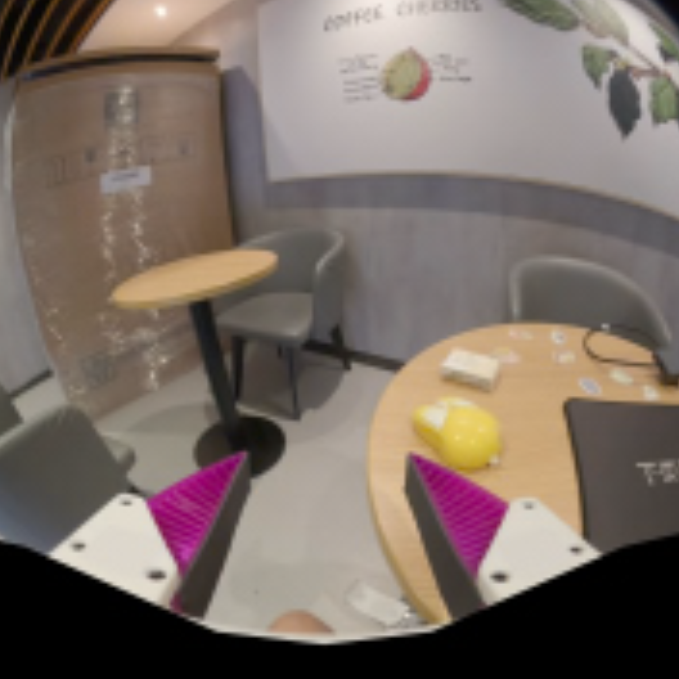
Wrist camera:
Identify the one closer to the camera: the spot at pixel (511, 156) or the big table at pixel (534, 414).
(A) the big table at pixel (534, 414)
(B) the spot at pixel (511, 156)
(A) the big table at pixel (534, 414)
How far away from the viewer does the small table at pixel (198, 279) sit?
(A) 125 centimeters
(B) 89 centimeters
(B) 89 centimeters
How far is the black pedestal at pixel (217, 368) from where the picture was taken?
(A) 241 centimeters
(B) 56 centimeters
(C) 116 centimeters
(C) 116 centimeters
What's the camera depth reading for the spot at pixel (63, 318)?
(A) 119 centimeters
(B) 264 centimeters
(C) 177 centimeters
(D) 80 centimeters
(A) 119 centimeters
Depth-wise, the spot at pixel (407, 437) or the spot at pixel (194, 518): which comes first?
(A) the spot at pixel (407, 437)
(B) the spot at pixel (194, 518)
(B) the spot at pixel (194, 518)
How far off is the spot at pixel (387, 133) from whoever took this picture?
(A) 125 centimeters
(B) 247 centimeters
(A) 125 centimeters
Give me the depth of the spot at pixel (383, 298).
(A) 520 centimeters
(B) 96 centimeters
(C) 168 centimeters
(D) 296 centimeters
(C) 168 centimeters
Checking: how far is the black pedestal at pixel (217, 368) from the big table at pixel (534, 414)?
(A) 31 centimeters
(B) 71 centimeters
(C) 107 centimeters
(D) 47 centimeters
(C) 107 centimeters
